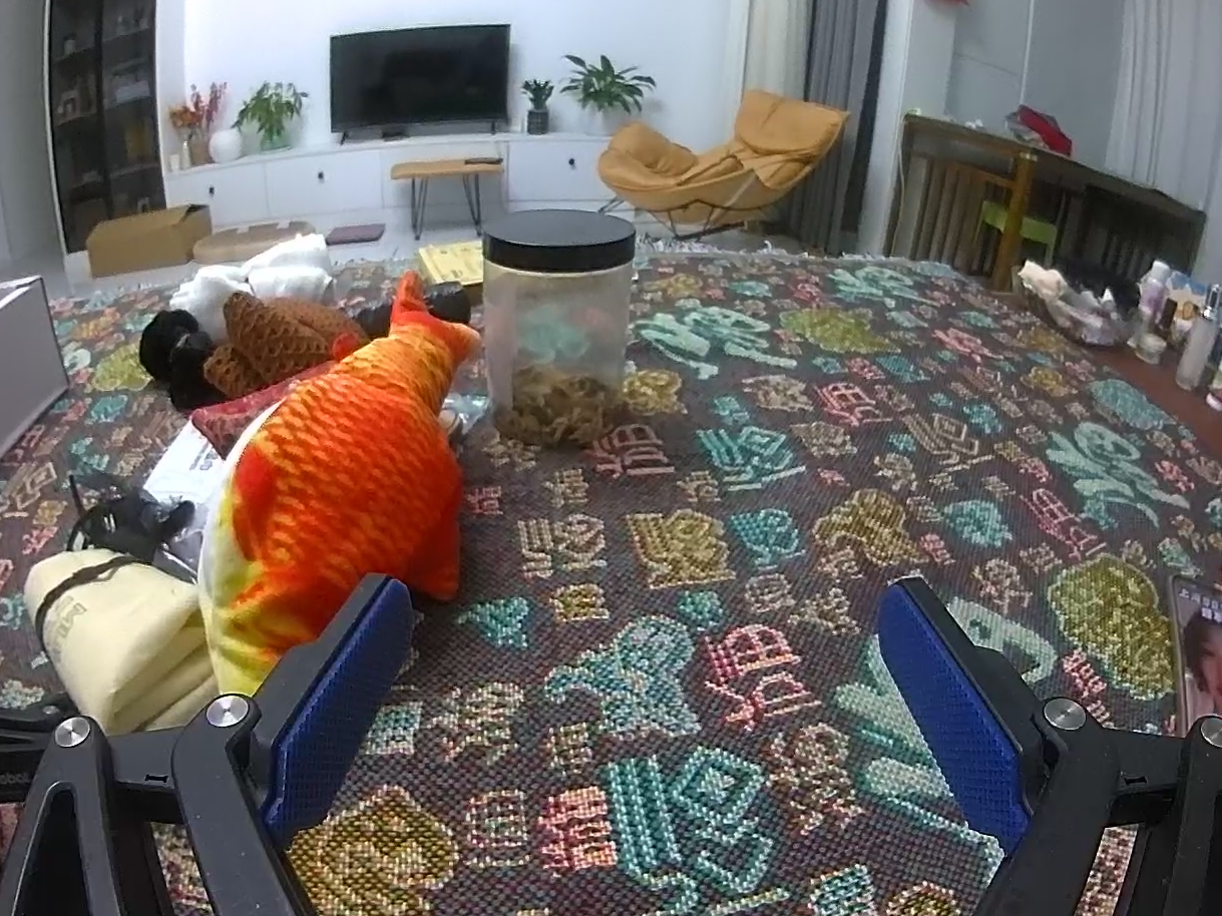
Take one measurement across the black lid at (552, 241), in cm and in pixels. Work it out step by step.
Physical size ≈ 8.0 cm
Edge pixels: (483, 241), (634, 241)
Size in the image = 634 - 483 = 151 px
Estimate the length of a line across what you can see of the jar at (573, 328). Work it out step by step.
Physical size ≈ 8.1 cm
Edge pixels: (483, 328), (629, 328)
Size in the image = 629 - 483 = 146 px
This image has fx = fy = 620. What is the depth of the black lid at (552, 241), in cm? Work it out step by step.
Depth = focal length · physical size / size in the image = 620 · 8.0 / 151 = 32.8 cm
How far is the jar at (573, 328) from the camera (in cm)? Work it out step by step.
Depth = focal length · physical size / size in the image = 620 · 8.1 / 146 = 34.4 cm
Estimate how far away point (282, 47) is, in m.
2.266
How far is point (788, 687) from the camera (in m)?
0.222
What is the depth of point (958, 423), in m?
0.410
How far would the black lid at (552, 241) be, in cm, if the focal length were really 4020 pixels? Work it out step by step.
Depth = focal length · physical size / size in the image = 4020 · 8.0 / 151 = 213.0 cm
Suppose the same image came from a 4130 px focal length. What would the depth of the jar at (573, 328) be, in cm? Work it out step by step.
Depth = focal length · physical size / size in the image = 4130 · 8.1 / 146 = 229.1 cm
